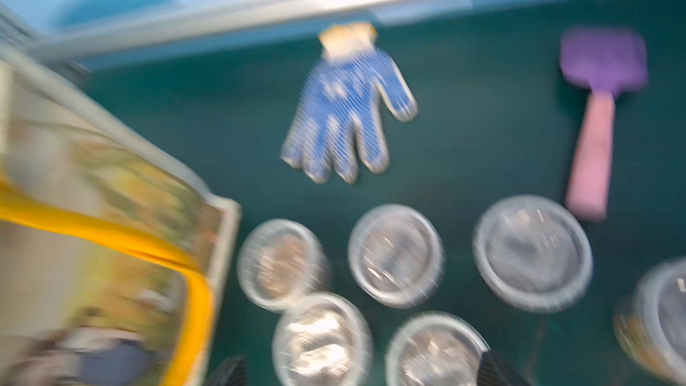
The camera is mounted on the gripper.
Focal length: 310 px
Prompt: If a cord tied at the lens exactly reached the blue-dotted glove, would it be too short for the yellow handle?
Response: No

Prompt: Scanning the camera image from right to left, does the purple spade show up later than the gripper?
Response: No

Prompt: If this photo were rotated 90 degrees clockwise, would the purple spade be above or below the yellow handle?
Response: Below

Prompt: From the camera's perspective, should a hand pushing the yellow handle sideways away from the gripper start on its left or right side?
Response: Right

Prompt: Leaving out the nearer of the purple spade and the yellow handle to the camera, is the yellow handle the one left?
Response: No

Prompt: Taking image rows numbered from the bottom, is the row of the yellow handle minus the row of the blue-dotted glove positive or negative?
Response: Negative

